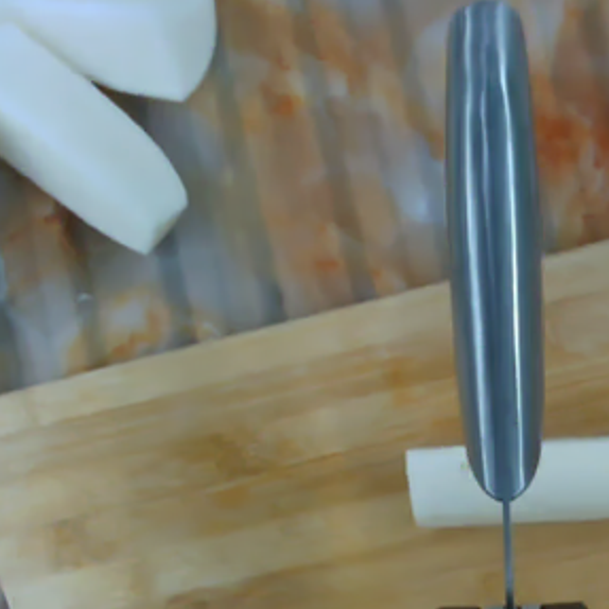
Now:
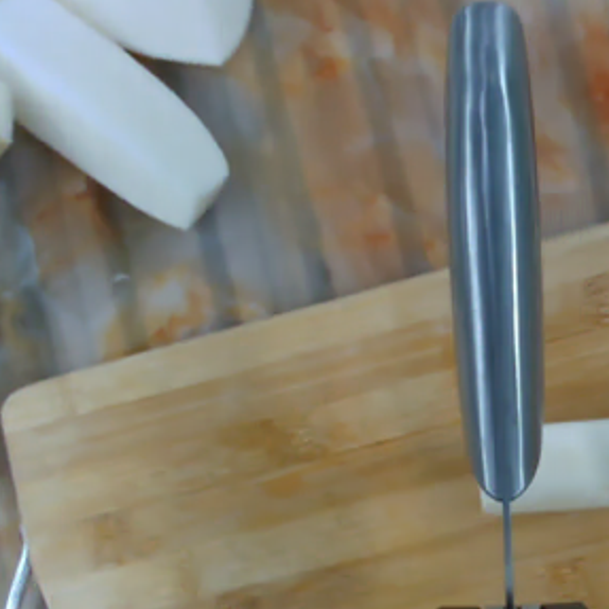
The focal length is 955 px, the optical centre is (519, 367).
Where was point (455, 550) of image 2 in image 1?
[392, 561]
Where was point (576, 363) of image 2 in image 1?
hidden
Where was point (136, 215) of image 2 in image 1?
[100, 239]
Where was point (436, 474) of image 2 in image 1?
[375, 488]
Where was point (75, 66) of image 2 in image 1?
[45, 98]
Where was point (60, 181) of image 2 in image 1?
[30, 205]
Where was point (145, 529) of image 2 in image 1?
[101, 536]
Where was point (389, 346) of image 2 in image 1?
[335, 368]
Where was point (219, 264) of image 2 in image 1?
[179, 286]
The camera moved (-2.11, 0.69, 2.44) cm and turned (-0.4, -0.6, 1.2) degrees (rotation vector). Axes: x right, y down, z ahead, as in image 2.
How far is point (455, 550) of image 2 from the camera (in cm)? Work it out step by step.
Same point in image 1: (392, 561)
Lens distortion: small
Corrected for the turn = (392, 561) rotated by (0.4, 0.6, -1.2) degrees = (406, 556)
Disparity in x = 406 - 455 = -49 px
Pixels from centre = 406 - 519 = -113 px
Depth = (focal length * move right - pixels from centre * move ahead) / disparity = (955 * (-2.11) - (-113) * 2.44) / (-49) = (-2015.05 - (-275.72)) / (-49) = -1739.33 / (-49) = 35.5 cm
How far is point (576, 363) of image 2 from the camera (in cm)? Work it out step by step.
Same point in image 1: hidden, so can't triangulate
Depth ~ 36.0 cm
